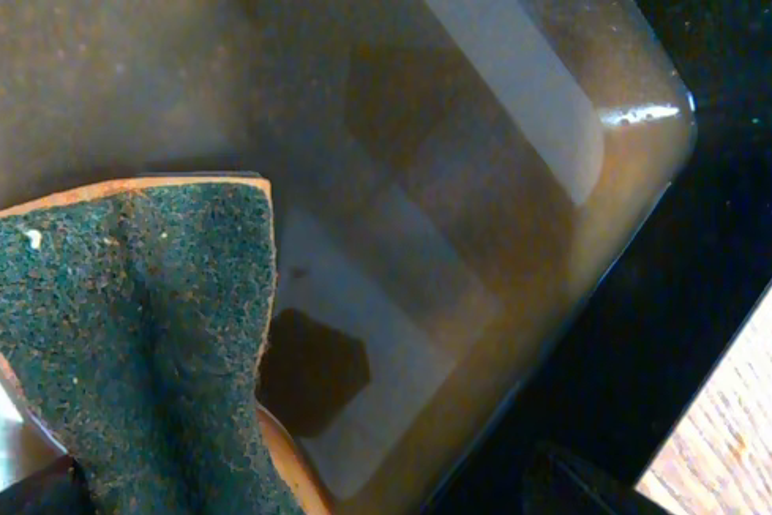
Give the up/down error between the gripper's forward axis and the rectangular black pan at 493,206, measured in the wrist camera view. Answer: Should be 3.1cm up.
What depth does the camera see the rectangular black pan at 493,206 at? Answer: It's roughly 13.6cm from the lens.
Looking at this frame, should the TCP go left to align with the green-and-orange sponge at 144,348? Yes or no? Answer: yes
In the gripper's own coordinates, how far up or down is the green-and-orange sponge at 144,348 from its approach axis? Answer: About 2.6cm up.
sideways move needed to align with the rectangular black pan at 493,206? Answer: My estimate is 4.6cm to the right.
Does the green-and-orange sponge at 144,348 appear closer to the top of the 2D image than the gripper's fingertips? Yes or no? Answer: Yes.
